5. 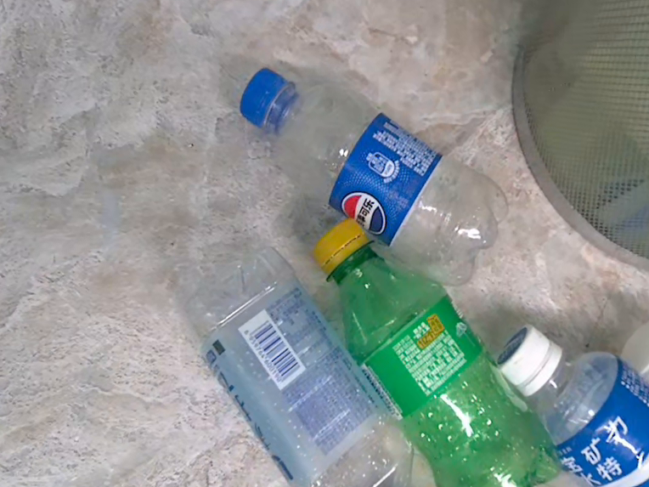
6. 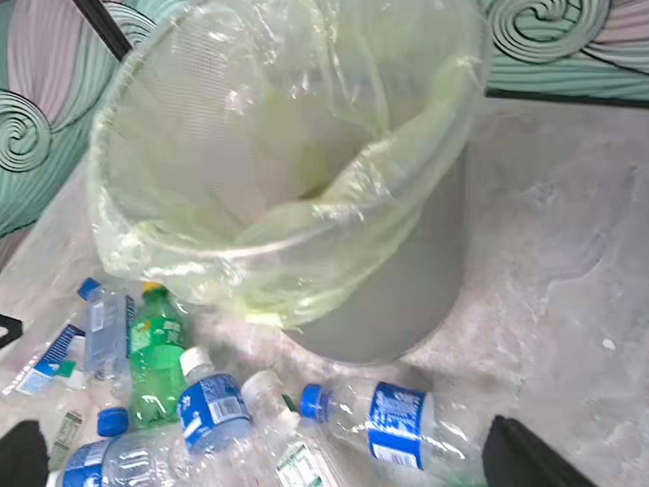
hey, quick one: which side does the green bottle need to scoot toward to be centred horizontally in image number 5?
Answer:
Left.
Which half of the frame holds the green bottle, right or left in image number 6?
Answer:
Left.
